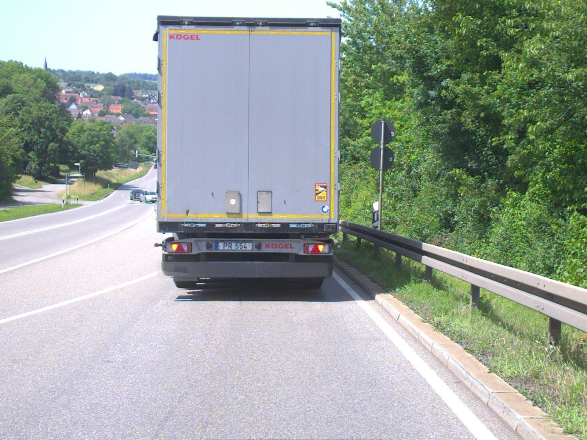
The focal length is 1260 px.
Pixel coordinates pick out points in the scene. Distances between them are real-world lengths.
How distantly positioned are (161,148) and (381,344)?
18.5ft

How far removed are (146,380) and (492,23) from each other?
599 inches

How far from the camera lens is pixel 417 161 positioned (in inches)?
1453

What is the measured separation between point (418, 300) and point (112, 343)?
5.34m

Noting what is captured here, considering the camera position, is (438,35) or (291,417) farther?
(438,35)

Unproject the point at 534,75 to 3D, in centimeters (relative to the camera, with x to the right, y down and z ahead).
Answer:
(445, -265, 2316)

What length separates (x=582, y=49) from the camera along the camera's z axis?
18.5 metres

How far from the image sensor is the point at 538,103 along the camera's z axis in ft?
67.3

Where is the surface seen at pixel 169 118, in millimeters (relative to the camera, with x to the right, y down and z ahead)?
(-1671, -1354, 16951)

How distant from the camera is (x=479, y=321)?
13591mm

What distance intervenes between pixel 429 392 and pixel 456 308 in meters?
4.85

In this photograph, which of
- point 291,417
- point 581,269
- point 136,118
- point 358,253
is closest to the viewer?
point 291,417

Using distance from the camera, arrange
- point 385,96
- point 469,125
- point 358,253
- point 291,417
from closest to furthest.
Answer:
1. point 291,417
2. point 358,253
3. point 469,125
4. point 385,96

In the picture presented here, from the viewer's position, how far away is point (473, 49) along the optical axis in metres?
26.1

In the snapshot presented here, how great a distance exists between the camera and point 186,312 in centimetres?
1603

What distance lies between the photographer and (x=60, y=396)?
9372 mm

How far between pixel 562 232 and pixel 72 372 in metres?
11.9

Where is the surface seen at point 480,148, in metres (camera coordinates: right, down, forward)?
(4.54, -1.72, 30.52)

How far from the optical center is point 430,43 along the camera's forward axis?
29595mm

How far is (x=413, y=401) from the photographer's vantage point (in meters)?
9.37

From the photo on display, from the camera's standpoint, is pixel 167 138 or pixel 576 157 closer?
pixel 167 138

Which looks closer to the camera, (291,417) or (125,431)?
(125,431)

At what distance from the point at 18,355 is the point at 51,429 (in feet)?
12.4
